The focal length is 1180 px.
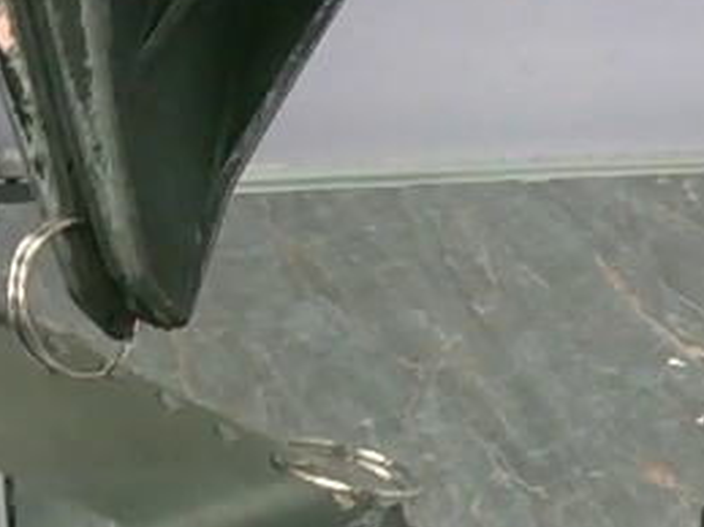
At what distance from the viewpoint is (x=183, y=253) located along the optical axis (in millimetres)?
185

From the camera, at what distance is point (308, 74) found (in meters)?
0.843

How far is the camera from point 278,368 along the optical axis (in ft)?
2.202

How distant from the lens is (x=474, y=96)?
34.52 inches

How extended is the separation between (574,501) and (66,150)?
488mm

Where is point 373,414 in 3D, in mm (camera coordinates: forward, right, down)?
(652, 14, 83)

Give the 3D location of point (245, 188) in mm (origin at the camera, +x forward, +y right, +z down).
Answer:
(787, -63, -46)

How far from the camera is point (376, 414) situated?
2.137 feet

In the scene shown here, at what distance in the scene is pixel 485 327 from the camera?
71.2 centimetres

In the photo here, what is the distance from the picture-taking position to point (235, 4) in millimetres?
211

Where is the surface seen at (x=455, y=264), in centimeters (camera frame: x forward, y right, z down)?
(75.2, 6.8, 0.1)

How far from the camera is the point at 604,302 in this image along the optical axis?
2.429 ft

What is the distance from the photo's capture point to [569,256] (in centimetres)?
77.1
